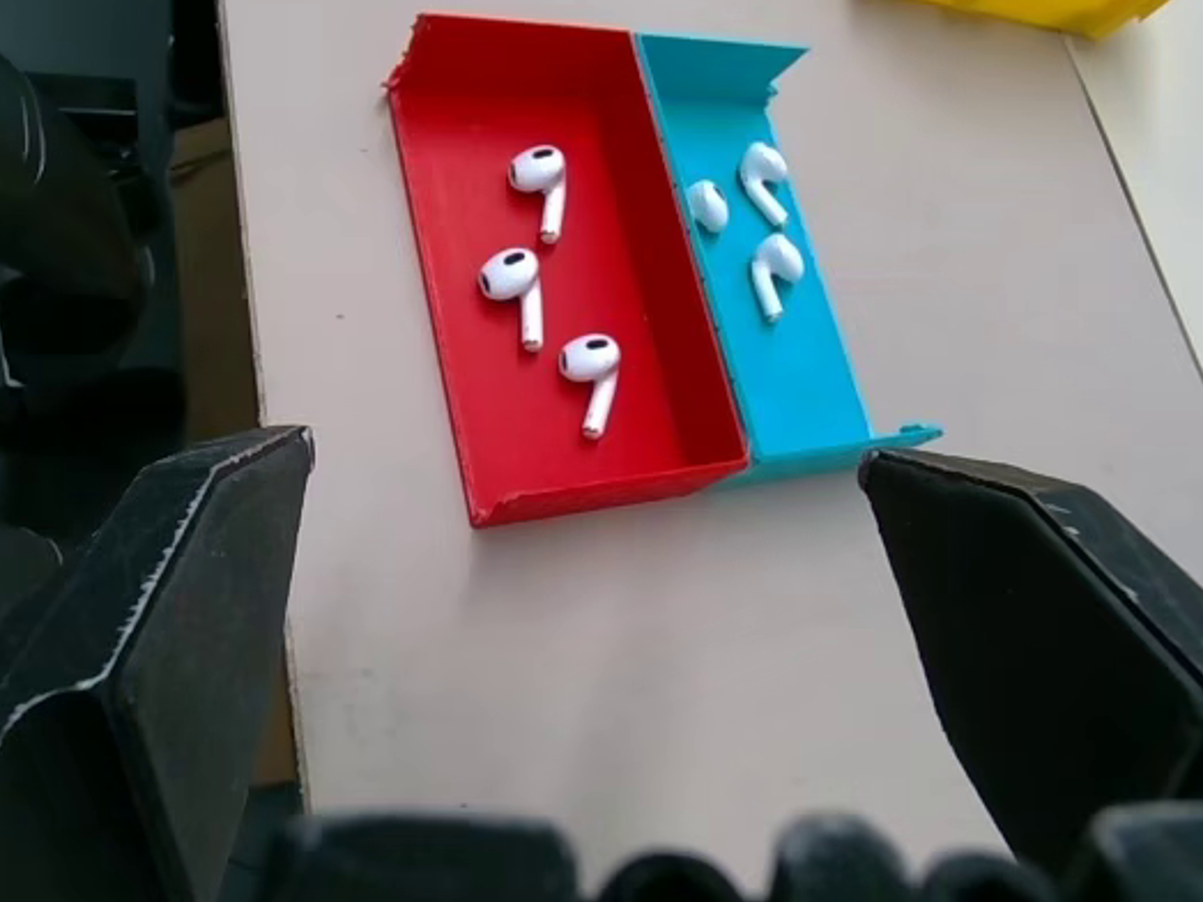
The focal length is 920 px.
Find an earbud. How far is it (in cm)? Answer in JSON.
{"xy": [592, 357], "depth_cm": 26.3}
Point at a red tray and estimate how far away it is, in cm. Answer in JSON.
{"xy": [484, 88], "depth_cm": 29.4}
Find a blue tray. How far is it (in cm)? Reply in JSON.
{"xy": [801, 403], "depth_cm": 29.8}
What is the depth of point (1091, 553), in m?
0.068
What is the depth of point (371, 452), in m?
0.245
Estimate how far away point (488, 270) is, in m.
0.265
